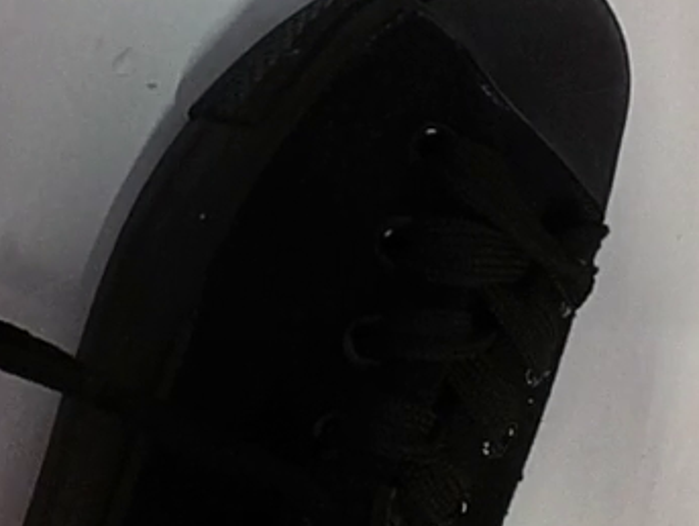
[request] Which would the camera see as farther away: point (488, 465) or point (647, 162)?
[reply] Point (647, 162)
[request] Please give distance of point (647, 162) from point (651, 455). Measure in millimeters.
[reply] 120mm
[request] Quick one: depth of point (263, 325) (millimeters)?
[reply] 103mm
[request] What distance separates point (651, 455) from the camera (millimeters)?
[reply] 260mm
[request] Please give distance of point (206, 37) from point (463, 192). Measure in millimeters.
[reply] 56mm
